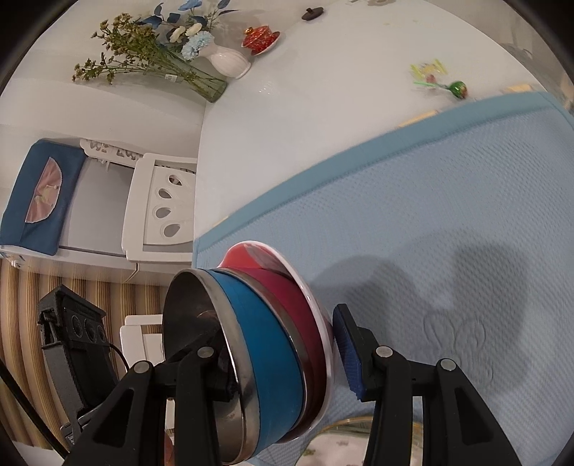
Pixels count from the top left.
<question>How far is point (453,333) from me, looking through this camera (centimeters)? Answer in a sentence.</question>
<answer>The distance from the camera to point (453,333) is 16.3 cm.</answer>
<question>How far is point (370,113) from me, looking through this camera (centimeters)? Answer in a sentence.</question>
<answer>The distance from the camera to point (370,113) is 24.8 cm.</answer>
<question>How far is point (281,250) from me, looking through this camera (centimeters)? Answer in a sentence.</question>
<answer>The distance from the camera to point (281,250) is 31.0 cm.</answer>
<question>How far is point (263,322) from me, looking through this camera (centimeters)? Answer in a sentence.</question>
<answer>The distance from the camera to point (263,322) is 9.4 cm.</answer>
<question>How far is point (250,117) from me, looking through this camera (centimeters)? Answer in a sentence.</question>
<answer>The distance from the camera to point (250,117) is 42.9 cm.</answer>
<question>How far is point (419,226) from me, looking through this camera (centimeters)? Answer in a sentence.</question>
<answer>The distance from the camera to point (419,226) is 20.0 cm.</answer>
